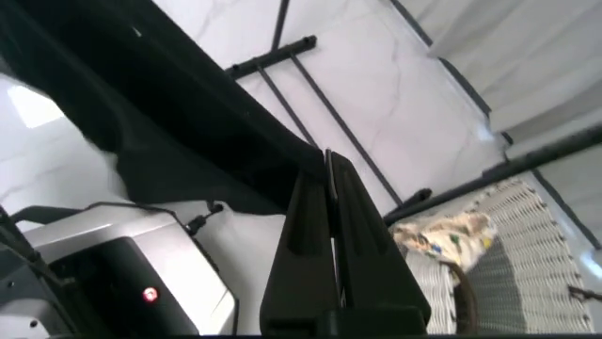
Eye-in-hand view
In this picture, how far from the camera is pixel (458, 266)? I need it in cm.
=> 50.3 cm.
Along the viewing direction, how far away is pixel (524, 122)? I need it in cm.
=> 117.0 cm.
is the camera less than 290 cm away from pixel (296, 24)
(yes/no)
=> Yes.
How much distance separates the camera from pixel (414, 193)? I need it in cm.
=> 110.3 cm.
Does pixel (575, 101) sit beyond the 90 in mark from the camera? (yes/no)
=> No.
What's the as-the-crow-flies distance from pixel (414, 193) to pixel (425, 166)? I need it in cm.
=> 13.0 cm.
